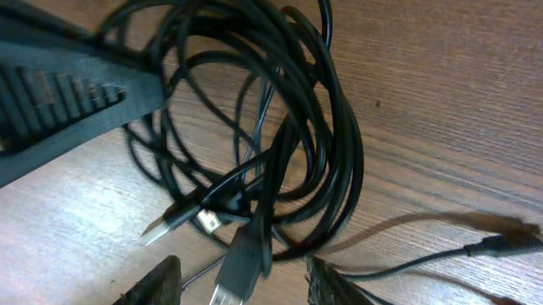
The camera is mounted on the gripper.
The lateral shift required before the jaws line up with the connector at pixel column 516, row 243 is 14 cm right.
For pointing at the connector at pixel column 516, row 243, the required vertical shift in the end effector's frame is down.
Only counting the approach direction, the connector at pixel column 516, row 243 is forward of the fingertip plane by 5 cm.
